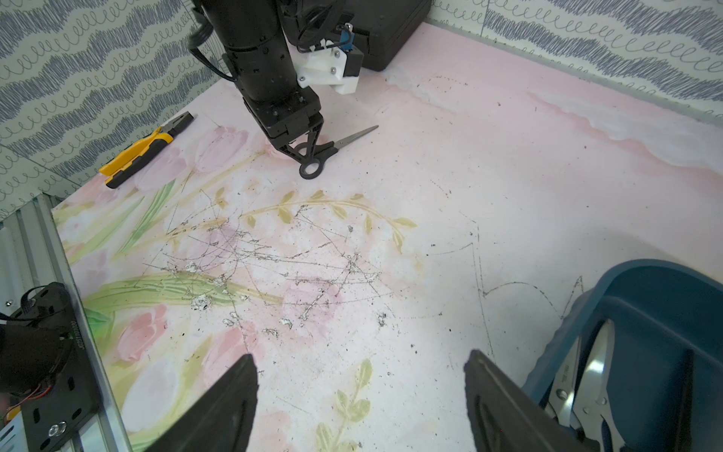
What's the distance from my viewpoint to the blue storage box seen at (644, 270) (mm)?
210 mm
Point (293, 338) and the blue storage box seen at (644, 270): distance (mm)?
332 mm
For this image, determine the depth of point (572, 187). [mm]
310 mm
How far does the camera sit from point (409, 89) (mm)?
427 mm
Depth reading at point (293, 338) (mm)?
286 mm
Which of point (272, 308) and point (168, 253) is at the greater distance from the camera?
point (168, 253)
How far away does point (213, 281) sit from the point where this was shot (mm)?
331 mm
